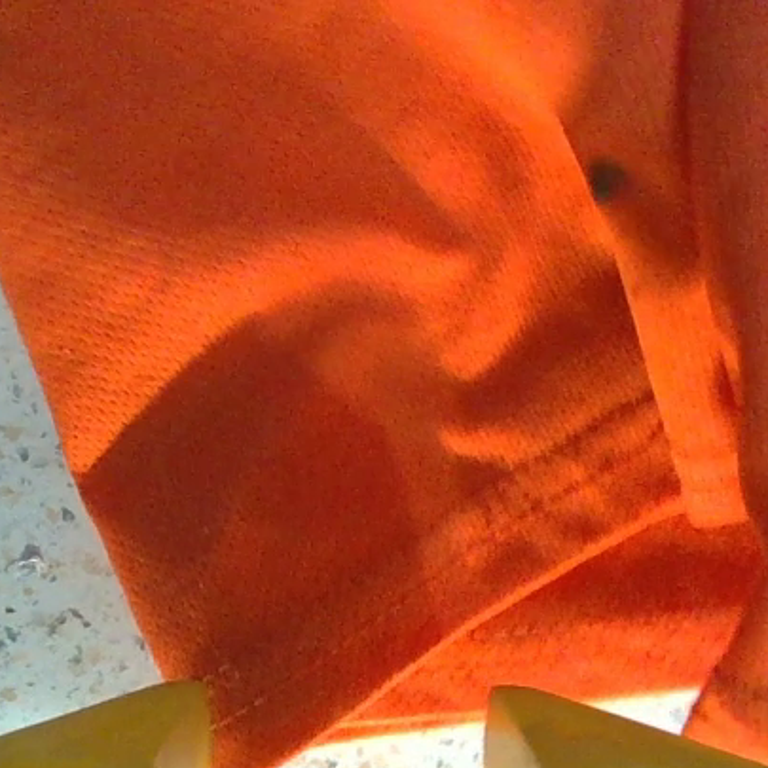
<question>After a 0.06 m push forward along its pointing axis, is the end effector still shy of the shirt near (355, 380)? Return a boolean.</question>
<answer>false</answer>
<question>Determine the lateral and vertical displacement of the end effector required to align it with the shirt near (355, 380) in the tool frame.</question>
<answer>To line the gripper up with the shirt near (355, 380) in its own frame, it should move 0.001 m right and 0.031 m up.</answer>
